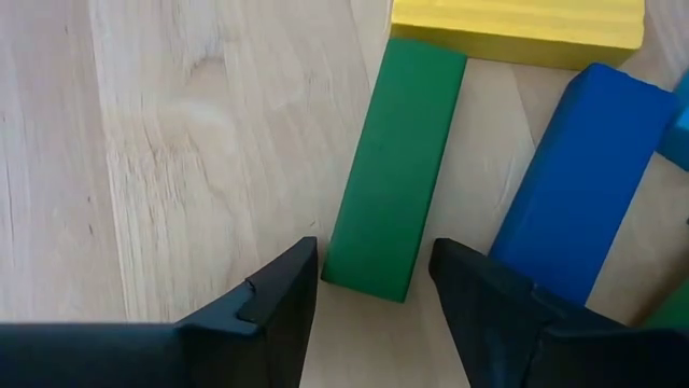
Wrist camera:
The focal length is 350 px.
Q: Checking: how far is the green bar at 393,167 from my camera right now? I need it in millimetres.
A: Estimated at 99 millimetres.
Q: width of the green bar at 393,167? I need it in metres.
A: Close to 0.024 metres.
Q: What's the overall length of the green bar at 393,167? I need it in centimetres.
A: My estimate is 7.3 centimetres.
